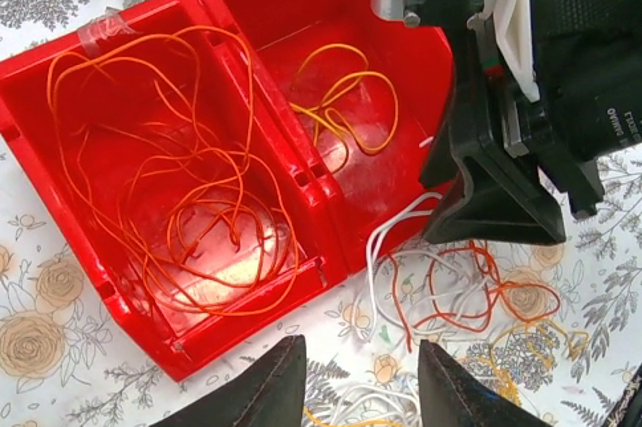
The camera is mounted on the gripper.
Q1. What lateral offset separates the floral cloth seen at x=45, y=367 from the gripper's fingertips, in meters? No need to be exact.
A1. 0.19 m left

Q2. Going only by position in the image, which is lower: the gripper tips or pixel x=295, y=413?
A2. pixel x=295, y=413

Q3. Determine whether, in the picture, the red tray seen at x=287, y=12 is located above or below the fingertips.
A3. above

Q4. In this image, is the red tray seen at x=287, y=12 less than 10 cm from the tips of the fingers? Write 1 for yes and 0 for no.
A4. 0

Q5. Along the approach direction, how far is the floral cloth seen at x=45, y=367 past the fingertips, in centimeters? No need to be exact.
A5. about 8 cm

